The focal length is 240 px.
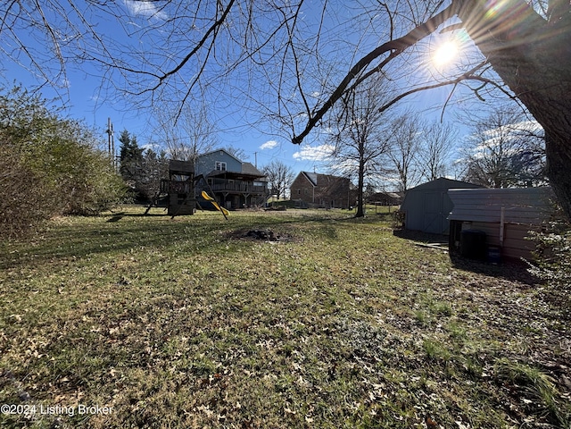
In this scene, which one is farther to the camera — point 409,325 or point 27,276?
point 27,276

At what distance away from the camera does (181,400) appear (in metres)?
1.94

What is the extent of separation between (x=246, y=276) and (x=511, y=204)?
781cm

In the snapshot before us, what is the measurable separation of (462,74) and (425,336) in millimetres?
2892

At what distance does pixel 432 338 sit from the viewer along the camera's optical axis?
2.98 meters

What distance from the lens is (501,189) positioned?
24.4 feet

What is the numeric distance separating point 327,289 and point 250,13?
4004mm

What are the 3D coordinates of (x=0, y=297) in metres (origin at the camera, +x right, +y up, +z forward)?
(-4.08, -1.18, 3.47)

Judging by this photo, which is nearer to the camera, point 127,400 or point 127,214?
point 127,400

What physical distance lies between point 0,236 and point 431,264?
10985 millimetres

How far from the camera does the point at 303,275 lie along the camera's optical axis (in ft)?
16.6

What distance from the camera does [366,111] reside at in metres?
2.53

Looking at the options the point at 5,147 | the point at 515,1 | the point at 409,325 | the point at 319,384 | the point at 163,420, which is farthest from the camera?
the point at 5,147

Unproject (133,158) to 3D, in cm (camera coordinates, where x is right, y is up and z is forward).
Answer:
(-2128, 780, 3397)

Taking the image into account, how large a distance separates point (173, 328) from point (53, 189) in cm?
881

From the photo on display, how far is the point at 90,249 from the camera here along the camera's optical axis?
6.16m

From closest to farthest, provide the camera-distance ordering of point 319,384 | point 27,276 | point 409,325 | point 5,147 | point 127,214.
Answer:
point 319,384
point 409,325
point 27,276
point 5,147
point 127,214

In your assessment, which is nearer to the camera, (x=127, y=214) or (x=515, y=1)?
(x=515, y=1)

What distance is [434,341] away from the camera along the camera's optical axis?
2891 millimetres

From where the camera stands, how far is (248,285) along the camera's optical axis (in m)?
4.36

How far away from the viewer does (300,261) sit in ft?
20.2

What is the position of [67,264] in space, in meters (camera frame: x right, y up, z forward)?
(-4.52, -1.03, 5.03)

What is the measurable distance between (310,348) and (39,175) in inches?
350
